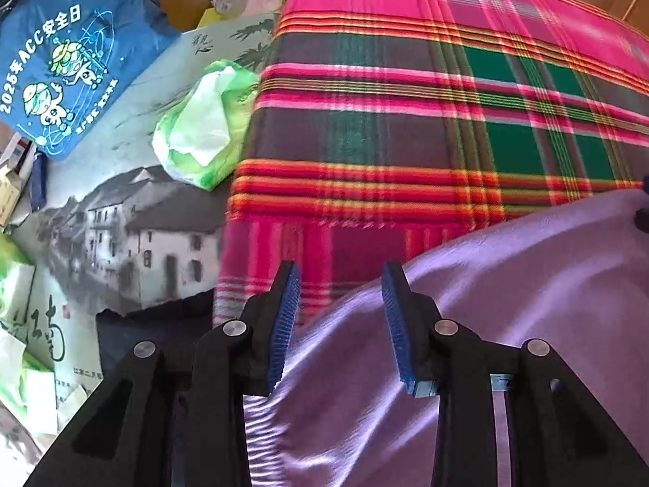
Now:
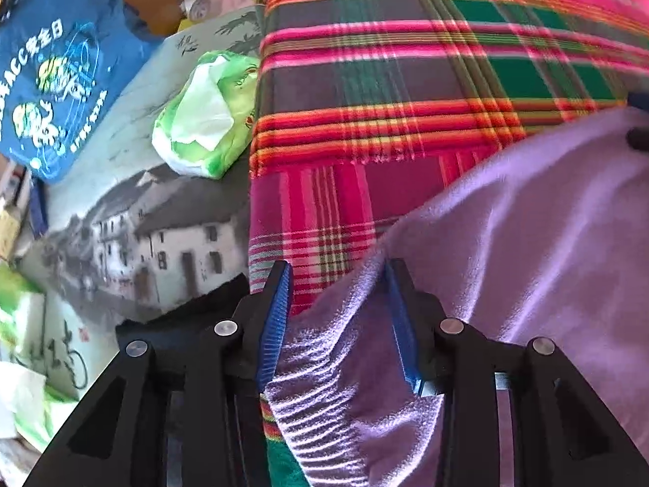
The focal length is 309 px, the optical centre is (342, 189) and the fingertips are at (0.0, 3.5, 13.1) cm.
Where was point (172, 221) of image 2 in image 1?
[162, 223]
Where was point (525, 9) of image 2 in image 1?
[540, 67]
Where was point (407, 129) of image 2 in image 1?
[382, 195]
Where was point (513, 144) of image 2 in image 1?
[489, 224]
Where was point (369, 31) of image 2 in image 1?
[368, 78]
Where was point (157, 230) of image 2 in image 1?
[146, 229]
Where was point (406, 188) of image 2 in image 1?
[368, 256]
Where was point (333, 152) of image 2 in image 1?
[304, 210]
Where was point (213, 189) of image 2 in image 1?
[204, 199]
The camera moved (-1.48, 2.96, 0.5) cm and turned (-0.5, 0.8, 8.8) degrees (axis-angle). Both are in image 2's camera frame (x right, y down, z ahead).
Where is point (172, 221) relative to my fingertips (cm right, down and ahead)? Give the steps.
Same point in image 1: (162, 223)
Lens distortion: too large to triangulate
Depth ≈ 27.3 cm
Right of the camera ≈ -17.0 cm
Down from the camera ≈ 3.2 cm
From the fingertips = (right, down, depth) - fingertips = (-17.0, 3.2, 27.3) - (0.0, 3.5, 13.1) = (-17.0, -0.3, 14.2) cm
Between the fingers? no
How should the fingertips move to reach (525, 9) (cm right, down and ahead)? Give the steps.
Same point in image 1: (540, 67)
Lens distortion: too large to triangulate
Depth ≈ 20.0 cm
Right of the camera ≈ 15.9 cm
Down from the camera ≈ -15.6 cm
From the fingertips = (right, down, depth) - fingertips = (15.9, -15.6, 20.0) - (0.0, 3.5, 13.1) = (15.9, -19.1, 6.9) cm
Between the fingers? no
